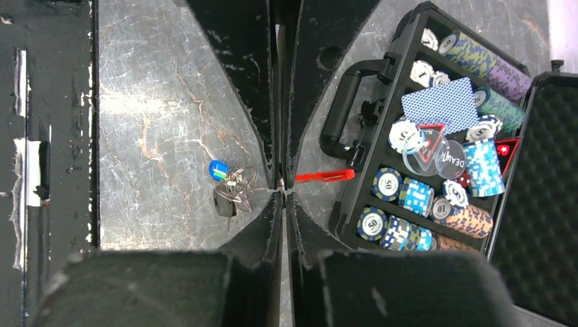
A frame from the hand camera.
Operator: depth from camera for pixel (561, 67)
A rough figure will do. Answer in a sentence.
Robot: Measured from the camera, pixel (561, 67) is 52 centimeters away.
Operator: How far away does the blue-capped key at pixel (218, 169) sit from the point where this was shot? A rough figure will do. Answer in a sentence.
Robot: The camera's distance to the blue-capped key at pixel (218, 169) comes out to 35 centimeters.
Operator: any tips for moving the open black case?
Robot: close the lid first and keep it level
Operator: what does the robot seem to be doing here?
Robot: it looks like the gripper is reaching down toward the small items on the surface beside the open case.
Operator: What's the 3D distance pixel (426, 188) to the blue-capped key at pixel (218, 169)? A rough figure will do. Answer in a sentence.
Robot: The vector from pixel (426, 188) to the blue-capped key at pixel (218, 169) has a length of 25 centimeters.
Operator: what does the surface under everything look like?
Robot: grey with brownish, marble-like veins
